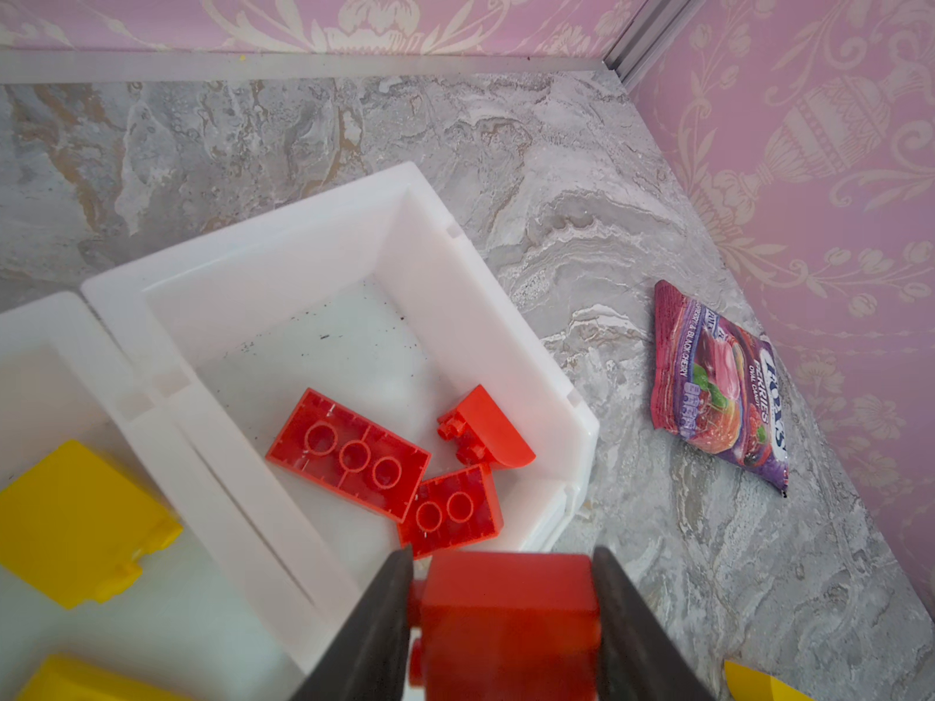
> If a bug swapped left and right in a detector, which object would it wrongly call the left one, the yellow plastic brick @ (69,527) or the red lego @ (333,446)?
the red lego
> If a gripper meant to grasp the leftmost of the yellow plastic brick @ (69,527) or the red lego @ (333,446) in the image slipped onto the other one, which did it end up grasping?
the red lego
